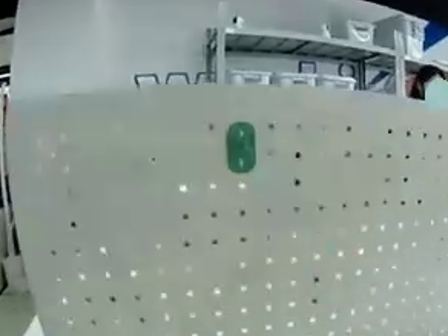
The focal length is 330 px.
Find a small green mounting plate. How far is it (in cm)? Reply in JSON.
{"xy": [241, 137], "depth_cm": 27.6}
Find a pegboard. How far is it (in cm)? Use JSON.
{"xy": [289, 280], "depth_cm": 32.4}
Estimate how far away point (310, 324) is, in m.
0.347
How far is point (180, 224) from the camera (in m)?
0.283
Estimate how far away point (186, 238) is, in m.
0.288
